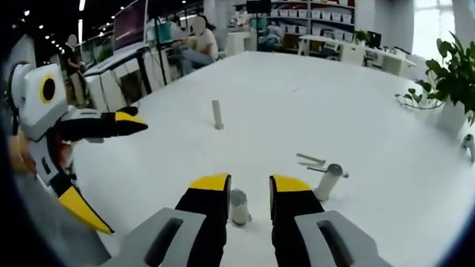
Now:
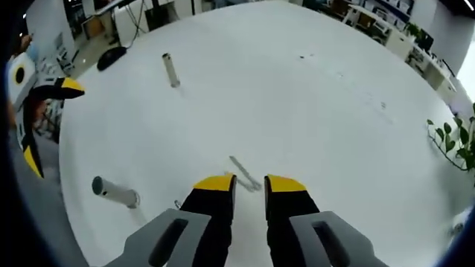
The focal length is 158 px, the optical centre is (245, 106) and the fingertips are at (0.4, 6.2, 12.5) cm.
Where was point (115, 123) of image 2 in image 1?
[176, 167]
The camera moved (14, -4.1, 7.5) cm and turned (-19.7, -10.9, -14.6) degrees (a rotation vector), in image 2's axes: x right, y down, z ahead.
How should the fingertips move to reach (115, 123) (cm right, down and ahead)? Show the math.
Same point in image 1: (176, 167)
Lens distortion: too large to triangulate
Depth by eye ≈ 20.0 cm
Right of the camera ≈ -22.4 cm
Down from the camera ≈ 2.8 cm
Offset = (right, down, depth) - fingertips = (-22.4, 2.8, 20.0) - (0.4, 6.2, 12.5) = (-22.8, -3.4, 7.5) cm
Between the fingers? no
